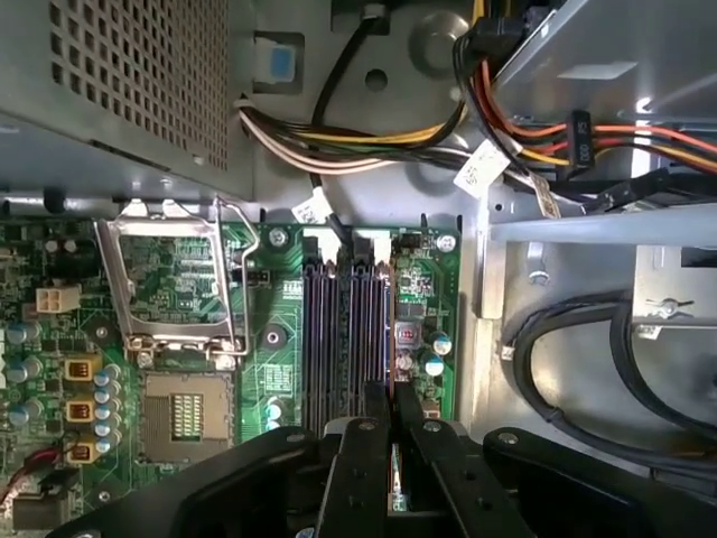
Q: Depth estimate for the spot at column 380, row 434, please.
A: 11.5 cm
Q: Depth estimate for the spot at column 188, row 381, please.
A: 19.3 cm
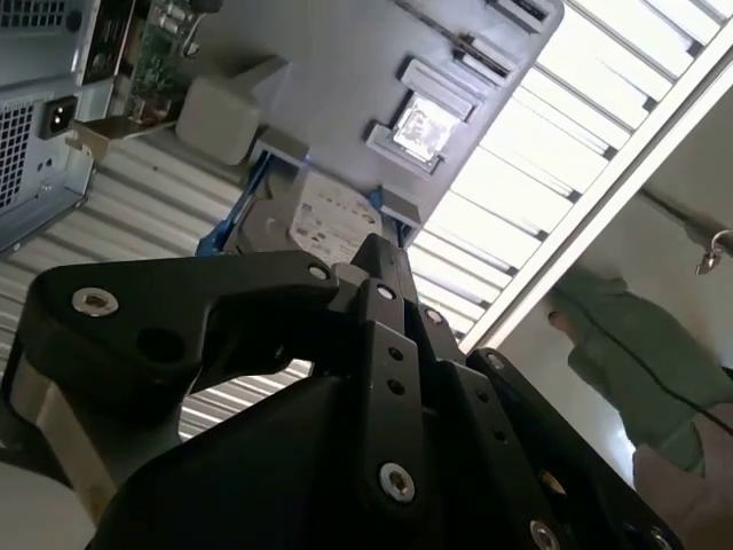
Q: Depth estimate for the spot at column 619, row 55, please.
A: 30.5 cm
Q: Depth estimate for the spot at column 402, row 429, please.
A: 7.2 cm
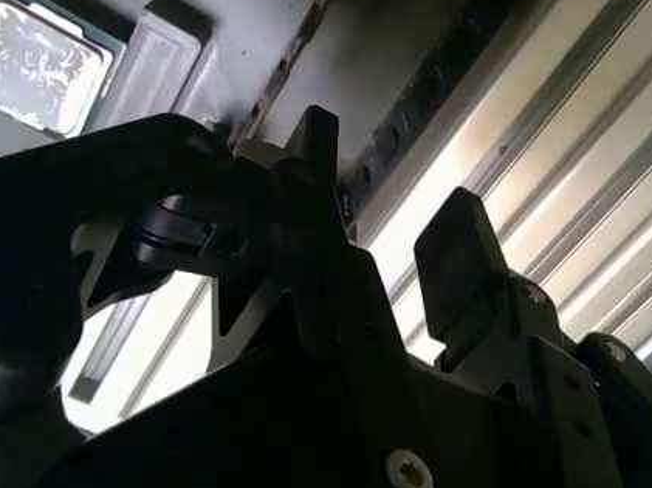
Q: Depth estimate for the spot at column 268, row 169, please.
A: 11.4 cm
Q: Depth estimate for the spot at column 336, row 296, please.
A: 8.5 cm
